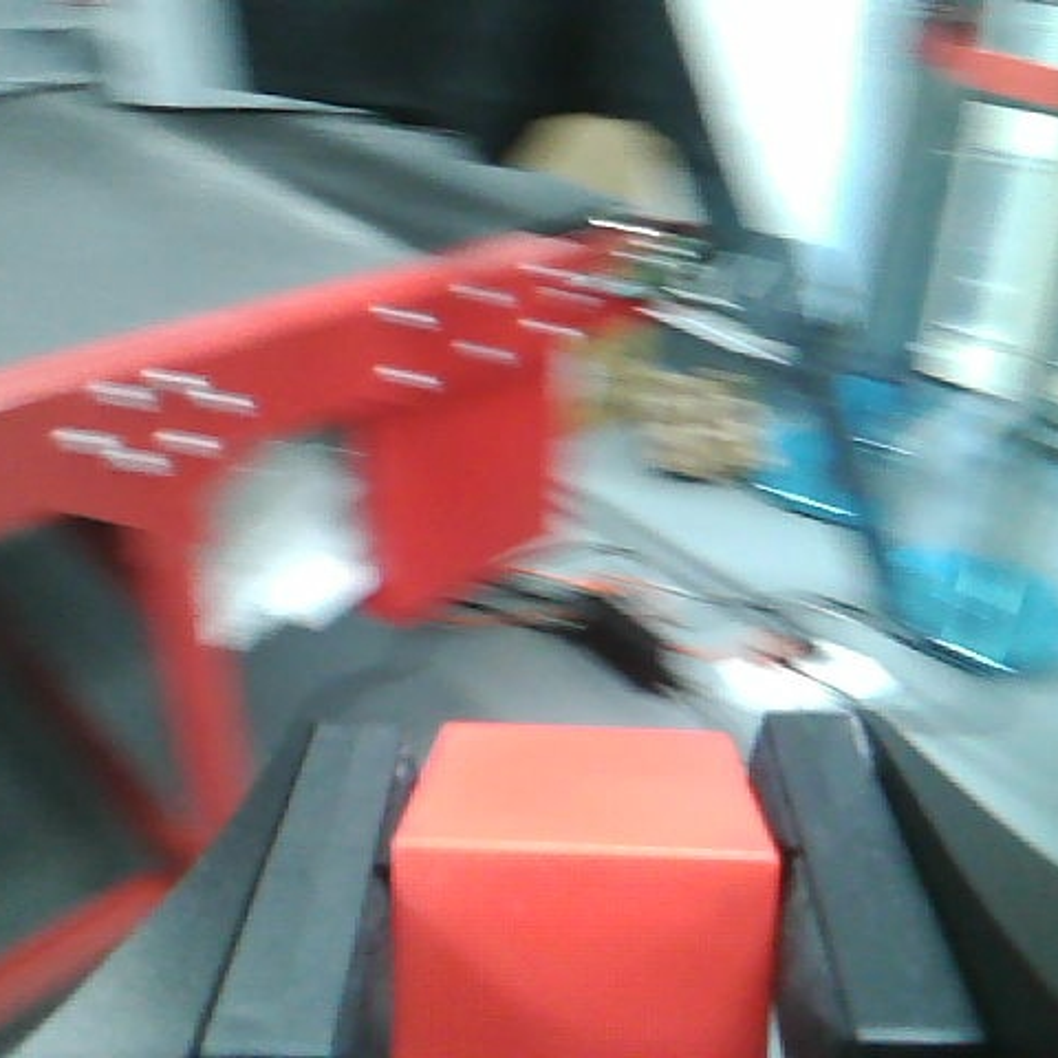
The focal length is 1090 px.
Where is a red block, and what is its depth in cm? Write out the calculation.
Location: (587, 871)
Opposite edges: (393, 890), (776, 890)
Size in pixels = 776 - 393 = 383 px
Real size ≈ 3.3 cm
Depth = focal length × real size / size in pixels = 1090 × 3.3 / 383 = 9.4 cm
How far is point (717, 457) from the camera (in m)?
2.172
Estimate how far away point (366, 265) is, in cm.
100.6
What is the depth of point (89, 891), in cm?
121.4
